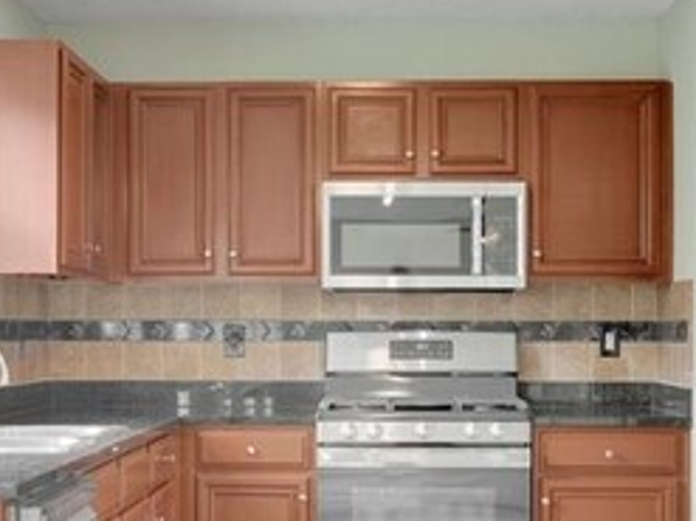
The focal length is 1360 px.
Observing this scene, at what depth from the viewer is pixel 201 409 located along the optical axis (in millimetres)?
5526

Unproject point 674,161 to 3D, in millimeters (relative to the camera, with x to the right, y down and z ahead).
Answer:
(1219, -365, 5118)

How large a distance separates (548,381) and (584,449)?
609mm

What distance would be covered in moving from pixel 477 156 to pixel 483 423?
105 centimetres

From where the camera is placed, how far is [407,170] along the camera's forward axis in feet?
17.2

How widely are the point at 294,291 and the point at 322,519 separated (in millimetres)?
1047

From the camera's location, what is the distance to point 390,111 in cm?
525

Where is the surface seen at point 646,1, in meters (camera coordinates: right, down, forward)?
(1.11, -0.95, 5.12)

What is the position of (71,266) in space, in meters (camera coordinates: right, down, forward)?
(-0.93, 0.02, 4.60)

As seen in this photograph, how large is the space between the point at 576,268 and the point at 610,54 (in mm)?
896

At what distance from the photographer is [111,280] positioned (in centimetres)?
524

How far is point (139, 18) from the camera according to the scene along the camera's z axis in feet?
17.7

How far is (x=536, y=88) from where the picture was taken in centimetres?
521

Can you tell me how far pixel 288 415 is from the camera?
5179 millimetres

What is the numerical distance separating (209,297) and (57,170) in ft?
4.20

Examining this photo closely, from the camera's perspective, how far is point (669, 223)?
5.13 m

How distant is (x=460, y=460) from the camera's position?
486 centimetres

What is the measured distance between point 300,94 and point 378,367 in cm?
112
